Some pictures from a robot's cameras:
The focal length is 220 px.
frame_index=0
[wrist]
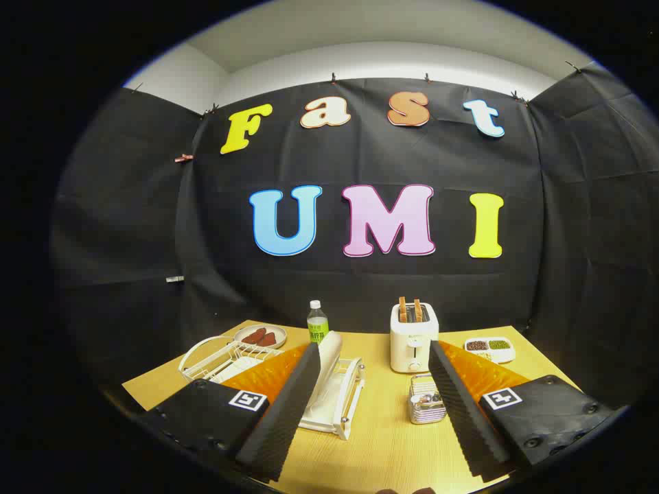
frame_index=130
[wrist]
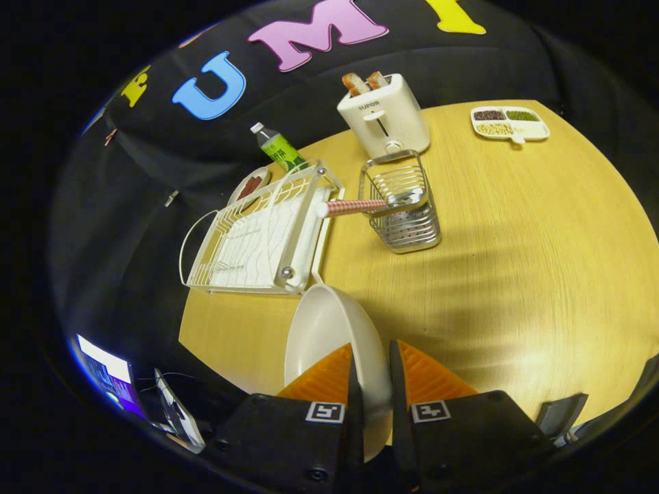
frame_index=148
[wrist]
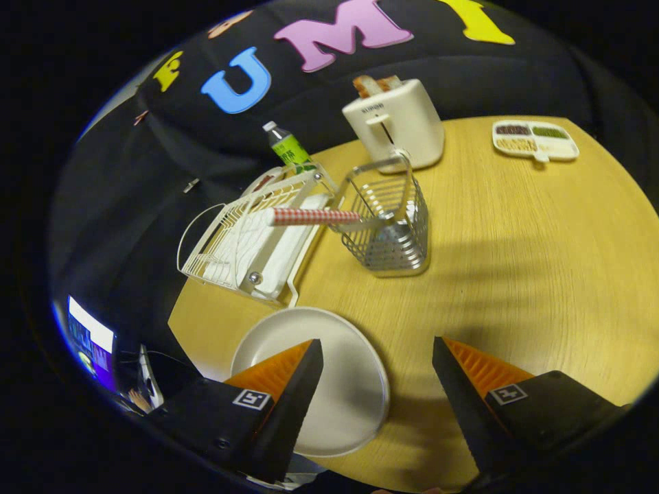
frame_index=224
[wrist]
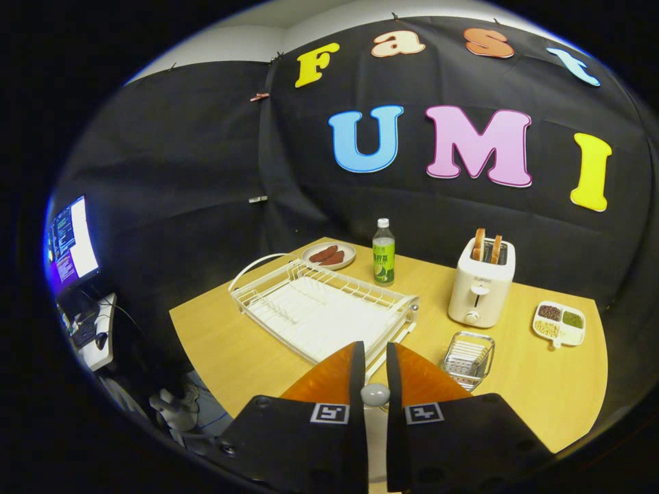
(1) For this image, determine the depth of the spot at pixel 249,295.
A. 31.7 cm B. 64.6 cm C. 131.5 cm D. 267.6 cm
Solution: B
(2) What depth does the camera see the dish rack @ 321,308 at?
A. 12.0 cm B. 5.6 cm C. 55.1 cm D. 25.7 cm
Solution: C
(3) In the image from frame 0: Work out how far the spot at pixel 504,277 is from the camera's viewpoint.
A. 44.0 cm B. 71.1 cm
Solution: B
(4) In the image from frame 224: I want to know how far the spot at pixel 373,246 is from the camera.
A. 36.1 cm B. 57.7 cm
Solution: B
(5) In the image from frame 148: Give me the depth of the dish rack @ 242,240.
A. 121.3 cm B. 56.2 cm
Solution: B
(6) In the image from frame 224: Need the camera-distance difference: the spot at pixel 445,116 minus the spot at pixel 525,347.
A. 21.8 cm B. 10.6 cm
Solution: A
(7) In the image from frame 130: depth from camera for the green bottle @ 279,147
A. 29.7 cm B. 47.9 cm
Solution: B
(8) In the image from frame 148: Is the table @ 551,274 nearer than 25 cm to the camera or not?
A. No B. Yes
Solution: B
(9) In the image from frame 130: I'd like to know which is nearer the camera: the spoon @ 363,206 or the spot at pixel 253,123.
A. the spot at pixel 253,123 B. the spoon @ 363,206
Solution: B
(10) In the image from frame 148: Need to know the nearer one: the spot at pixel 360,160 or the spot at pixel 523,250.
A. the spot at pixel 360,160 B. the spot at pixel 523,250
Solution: B
